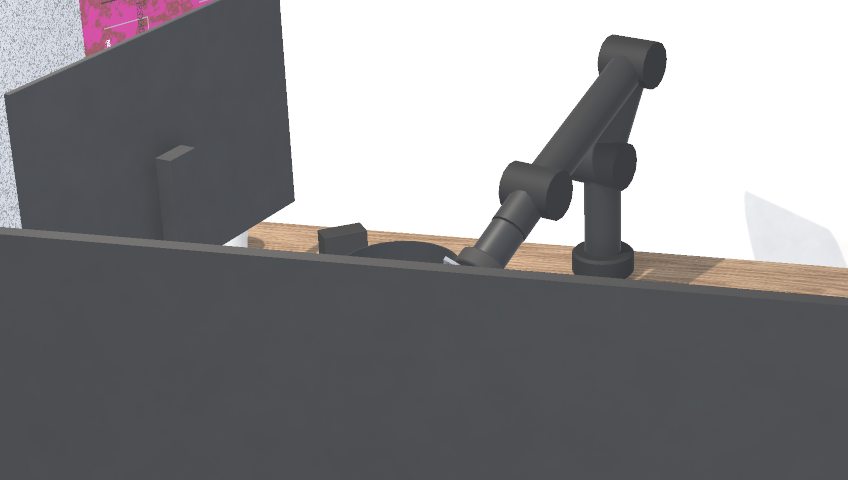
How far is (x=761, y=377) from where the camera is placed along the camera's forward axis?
6.814 feet

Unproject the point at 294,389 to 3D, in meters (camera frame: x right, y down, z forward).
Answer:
(-0.148, 0.171, 2.255)

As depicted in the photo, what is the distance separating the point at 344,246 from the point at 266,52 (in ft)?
0.98

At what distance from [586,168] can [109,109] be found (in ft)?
2.29

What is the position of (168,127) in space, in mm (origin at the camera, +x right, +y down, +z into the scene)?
(-342, -151, 2642)

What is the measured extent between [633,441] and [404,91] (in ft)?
3.92

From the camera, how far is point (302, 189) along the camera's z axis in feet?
10.99

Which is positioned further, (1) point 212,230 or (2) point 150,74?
(1) point 212,230

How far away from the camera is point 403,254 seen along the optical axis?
9.209 ft

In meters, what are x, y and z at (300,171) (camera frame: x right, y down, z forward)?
(-0.209, -0.116, 3.337)

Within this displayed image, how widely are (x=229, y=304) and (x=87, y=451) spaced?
0.971 feet

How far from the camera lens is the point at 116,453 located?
2.37m

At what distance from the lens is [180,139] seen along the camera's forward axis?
2.67m

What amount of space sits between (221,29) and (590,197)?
0.58 meters

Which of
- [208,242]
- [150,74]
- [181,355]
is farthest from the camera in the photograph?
[208,242]

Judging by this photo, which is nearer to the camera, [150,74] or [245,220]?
[150,74]

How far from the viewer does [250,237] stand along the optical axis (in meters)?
3.08

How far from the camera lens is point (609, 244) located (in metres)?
2.86

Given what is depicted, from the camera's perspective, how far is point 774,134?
306.6 centimetres

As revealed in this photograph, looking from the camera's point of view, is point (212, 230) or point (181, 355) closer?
point (181, 355)

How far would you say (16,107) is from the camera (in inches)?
93.59

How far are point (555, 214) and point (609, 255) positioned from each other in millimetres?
247

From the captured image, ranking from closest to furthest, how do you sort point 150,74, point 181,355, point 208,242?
point 181,355
point 150,74
point 208,242
